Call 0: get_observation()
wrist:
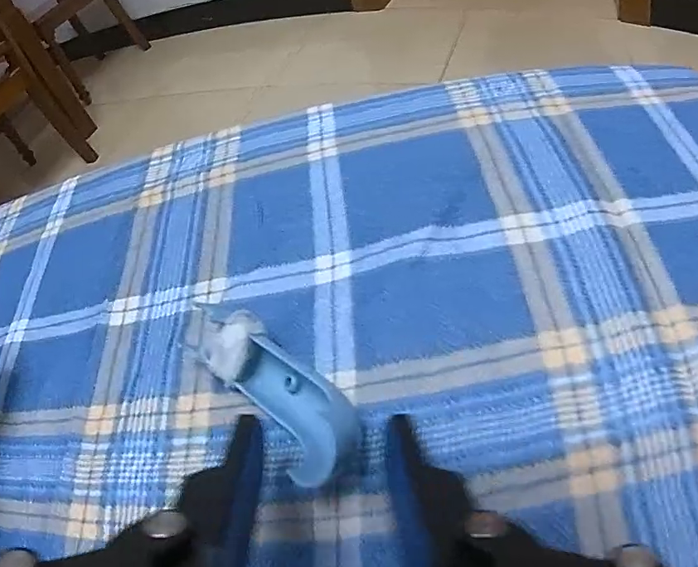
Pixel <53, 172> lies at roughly 1.491 metres from the camera.
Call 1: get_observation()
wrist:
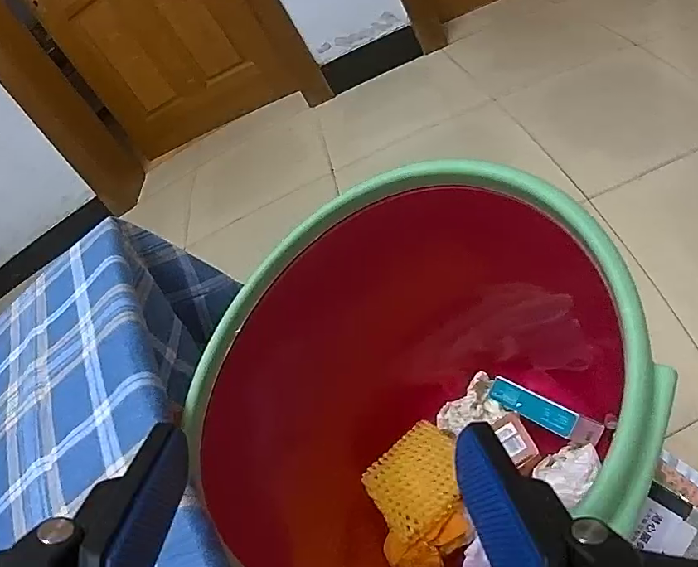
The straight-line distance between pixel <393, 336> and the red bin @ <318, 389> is 0.069 metres.
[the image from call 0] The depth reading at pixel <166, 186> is 0.234 metres.
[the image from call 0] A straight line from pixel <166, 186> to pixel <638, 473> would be 0.227 metres long.
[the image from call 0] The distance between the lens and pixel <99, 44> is 2.016 metres.
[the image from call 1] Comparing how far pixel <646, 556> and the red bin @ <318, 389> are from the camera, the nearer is pixel <646, 556>.
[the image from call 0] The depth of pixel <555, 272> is 0.154 metres.
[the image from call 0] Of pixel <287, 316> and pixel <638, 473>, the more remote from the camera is pixel <287, 316>.
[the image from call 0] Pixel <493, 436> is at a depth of 0.128 metres.
